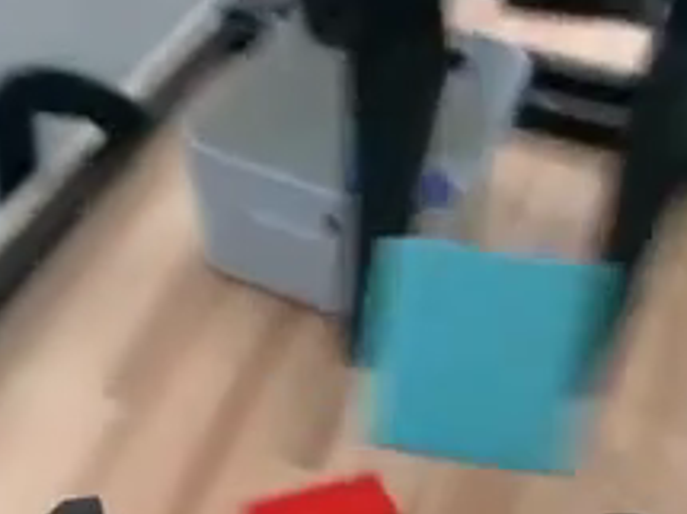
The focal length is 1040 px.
### Is the teal block near [480, 355] farther from the camera than point [193, 231], or is it the other way around? Not visible? Then just say N/A.
Point [193, 231]

